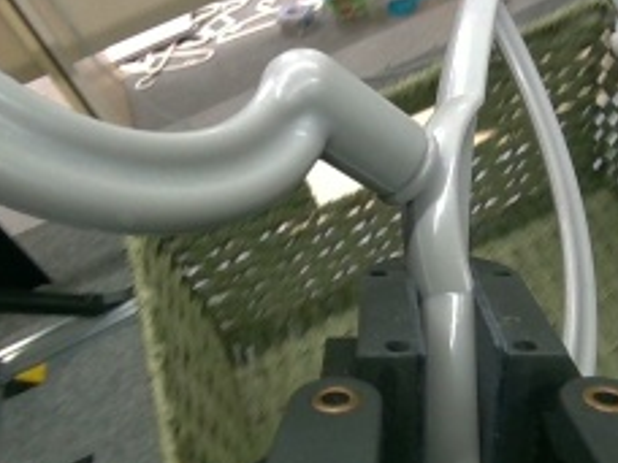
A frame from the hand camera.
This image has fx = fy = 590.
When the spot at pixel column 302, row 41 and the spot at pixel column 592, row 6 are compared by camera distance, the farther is the spot at pixel column 302, row 41.
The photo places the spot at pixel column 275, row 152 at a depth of 74 mm.
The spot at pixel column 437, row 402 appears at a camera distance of 81 mm.
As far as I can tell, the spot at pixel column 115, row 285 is 1396 mm from the camera.
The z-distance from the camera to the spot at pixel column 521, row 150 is 331 mm.
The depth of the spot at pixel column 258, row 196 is 72 mm.
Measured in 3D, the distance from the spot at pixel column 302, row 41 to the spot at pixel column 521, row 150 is 1734 mm.
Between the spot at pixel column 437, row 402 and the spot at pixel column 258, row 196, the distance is 38 mm.
